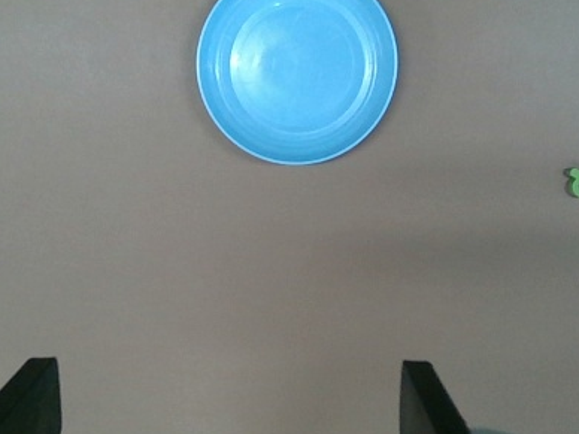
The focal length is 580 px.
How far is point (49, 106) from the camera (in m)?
0.62
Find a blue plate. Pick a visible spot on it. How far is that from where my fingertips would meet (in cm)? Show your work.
Where the fingertips would meet: at (229, 393), depth ~ 16.4 cm
Blue plate: at (296, 45), depth ~ 59.2 cm
Forward = object depth - fingertip depth = 59.2 - 16.4 = 42.8 cm
Right of the fingertips ~ 4.1 cm
Down from the fingertips ~ -19.5 cm
Straight-line distance = sqrt(forward**2 + right**2 + down**2) = sqrt(42.8**2 + 4.1**2 + (-19.5)**2) = 47.2 cm
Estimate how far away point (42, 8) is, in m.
0.60
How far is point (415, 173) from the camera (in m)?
0.61
